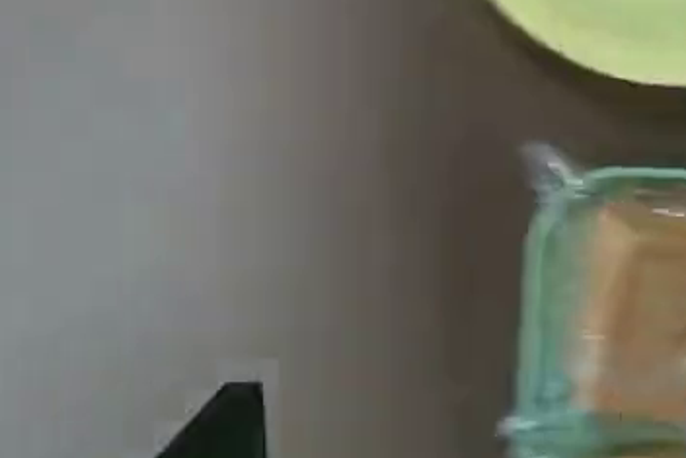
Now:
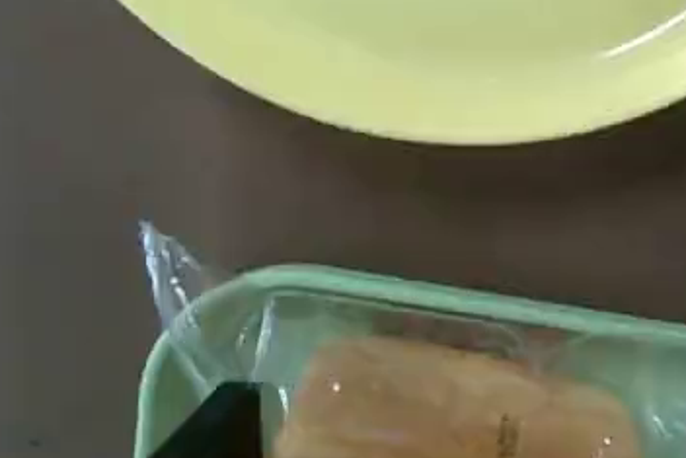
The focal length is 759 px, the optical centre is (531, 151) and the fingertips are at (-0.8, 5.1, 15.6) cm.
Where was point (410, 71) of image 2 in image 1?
[654, 48]
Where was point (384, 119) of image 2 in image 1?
[643, 75]
